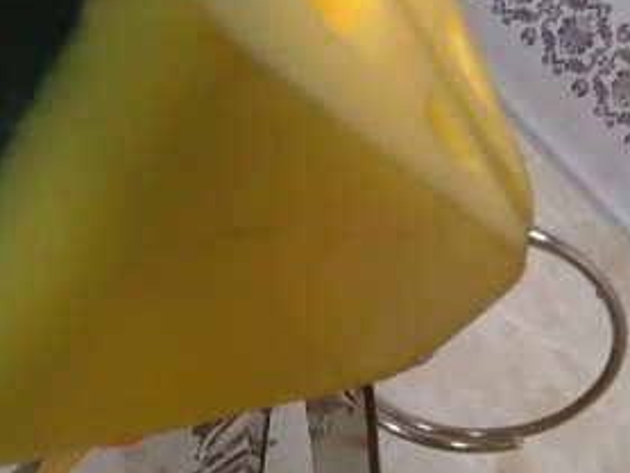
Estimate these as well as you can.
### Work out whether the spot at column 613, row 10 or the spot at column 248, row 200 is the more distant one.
The spot at column 613, row 10

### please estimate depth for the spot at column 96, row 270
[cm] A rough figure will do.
About 4 centimetres

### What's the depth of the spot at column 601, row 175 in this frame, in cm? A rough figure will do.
About 71 centimetres

